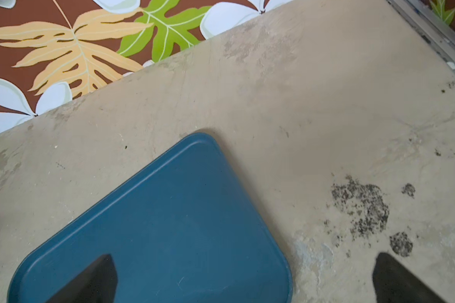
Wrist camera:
To line the tool tip up with the dark blue tray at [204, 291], do you move up or down in the image?
Answer: Down.
lateral offset of the dark blue tray from the gripper fingers?
Answer: Left by 3.9 cm.
How much reach is still needed along the approach axis to get level with the dark blue tray?
Answer: 9.7 cm.
